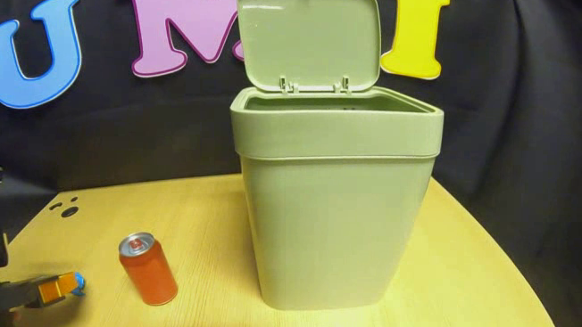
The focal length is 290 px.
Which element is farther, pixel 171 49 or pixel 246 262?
pixel 171 49

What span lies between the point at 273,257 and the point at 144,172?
52.0cm

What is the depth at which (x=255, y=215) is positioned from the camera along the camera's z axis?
0.276 m

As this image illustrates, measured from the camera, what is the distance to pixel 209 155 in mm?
655

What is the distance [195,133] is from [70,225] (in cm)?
39.9

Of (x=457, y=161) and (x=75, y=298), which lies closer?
(x=75, y=298)

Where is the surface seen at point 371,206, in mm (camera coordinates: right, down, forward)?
(77, 42, 260)

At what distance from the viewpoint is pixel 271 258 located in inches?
11.48

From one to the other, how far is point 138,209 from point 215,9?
0.519m

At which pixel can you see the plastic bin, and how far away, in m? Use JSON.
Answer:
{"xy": [337, 197], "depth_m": 0.255}

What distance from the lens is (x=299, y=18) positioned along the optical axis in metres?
0.350

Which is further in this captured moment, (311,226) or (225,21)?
(225,21)

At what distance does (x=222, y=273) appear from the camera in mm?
396

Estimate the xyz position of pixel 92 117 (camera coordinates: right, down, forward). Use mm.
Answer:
(-439, -148, 540)

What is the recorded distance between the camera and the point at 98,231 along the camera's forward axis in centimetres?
50.4

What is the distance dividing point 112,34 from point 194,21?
17.0 cm

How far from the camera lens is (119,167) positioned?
63.7 cm

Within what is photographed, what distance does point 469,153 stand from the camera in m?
0.707
